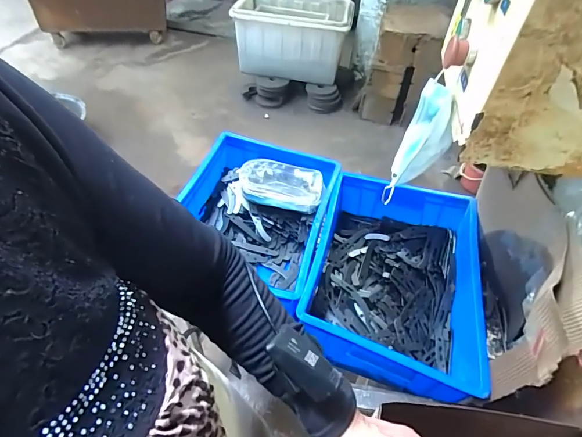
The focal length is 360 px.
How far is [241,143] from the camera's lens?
875 millimetres

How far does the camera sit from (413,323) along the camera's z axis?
686mm

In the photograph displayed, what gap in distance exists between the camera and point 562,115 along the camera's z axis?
37.7 cm

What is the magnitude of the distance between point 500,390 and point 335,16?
2.306m

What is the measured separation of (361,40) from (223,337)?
2.357 meters

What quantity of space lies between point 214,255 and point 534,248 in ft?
1.637

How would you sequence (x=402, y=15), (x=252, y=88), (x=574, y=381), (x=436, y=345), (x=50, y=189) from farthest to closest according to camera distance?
(x=252, y=88) > (x=402, y=15) > (x=436, y=345) > (x=574, y=381) > (x=50, y=189)

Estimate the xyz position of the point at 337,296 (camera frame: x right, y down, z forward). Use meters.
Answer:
(0.092, 0.156, 0.719)

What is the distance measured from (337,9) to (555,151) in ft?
7.490

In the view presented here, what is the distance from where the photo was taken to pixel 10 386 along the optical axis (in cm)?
15.7

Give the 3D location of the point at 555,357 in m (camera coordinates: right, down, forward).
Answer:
(0.311, 0.163, 0.424)

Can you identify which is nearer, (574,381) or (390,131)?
(574,381)

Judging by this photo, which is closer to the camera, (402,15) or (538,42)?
(538,42)

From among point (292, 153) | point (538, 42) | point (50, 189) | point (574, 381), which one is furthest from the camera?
point (292, 153)

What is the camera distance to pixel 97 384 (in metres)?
0.191

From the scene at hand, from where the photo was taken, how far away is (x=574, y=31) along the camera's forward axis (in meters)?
0.319

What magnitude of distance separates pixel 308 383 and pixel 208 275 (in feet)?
0.435

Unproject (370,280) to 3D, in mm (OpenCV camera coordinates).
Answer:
(169, 132, 761)

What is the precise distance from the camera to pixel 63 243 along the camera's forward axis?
0.187 meters

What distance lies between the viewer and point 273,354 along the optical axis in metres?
0.326

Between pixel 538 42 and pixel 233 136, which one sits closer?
pixel 538 42

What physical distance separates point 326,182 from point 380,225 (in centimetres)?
16.8

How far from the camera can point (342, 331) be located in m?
0.550
